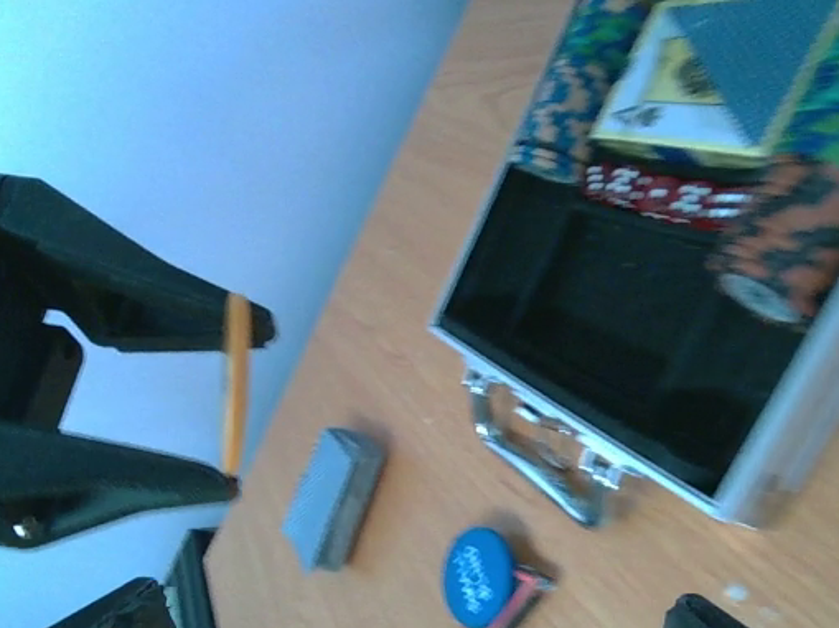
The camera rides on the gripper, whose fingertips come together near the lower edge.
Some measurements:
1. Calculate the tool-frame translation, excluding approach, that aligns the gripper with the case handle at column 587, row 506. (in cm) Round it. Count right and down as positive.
(7, 10)
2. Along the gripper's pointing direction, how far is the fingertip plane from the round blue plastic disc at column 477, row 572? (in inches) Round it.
7
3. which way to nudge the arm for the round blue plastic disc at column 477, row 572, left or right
right
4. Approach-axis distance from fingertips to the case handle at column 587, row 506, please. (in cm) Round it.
16
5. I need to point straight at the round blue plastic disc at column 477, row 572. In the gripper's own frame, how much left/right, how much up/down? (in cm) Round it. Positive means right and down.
(3, 15)
